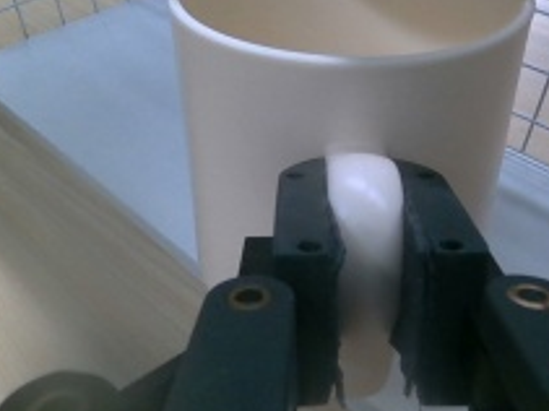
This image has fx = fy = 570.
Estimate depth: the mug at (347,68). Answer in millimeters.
88
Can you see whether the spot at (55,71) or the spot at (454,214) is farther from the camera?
spot at (55,71)
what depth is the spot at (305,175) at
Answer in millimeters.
94
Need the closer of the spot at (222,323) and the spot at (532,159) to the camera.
spot at (222,323)
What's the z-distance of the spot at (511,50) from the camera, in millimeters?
99
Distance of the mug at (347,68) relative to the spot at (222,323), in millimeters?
45
